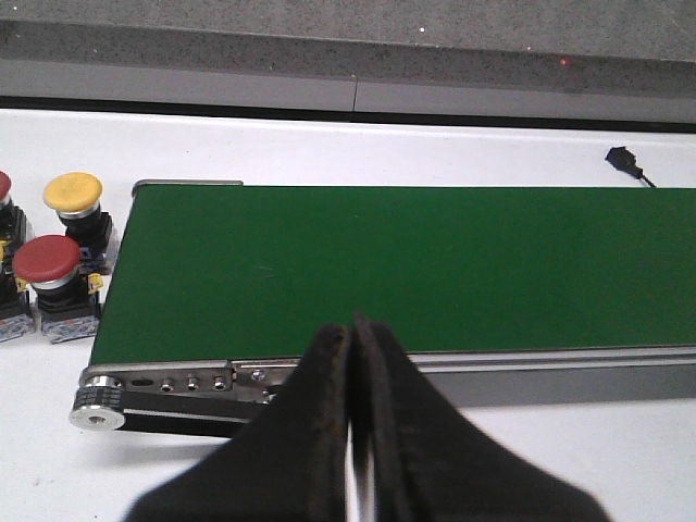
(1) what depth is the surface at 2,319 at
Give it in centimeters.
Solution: Maybe 36.0 centimeters.
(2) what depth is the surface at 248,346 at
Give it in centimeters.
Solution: Maybe 31.2 centimeters.
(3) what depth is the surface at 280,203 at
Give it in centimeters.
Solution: Maybe 39.5 centimeters.
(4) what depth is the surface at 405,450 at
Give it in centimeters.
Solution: Maybe 6.8 centimeters.
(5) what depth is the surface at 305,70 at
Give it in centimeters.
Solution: Maybe 54.2 centimeters.
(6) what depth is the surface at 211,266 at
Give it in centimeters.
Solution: Maybe 35.0 centimeters.
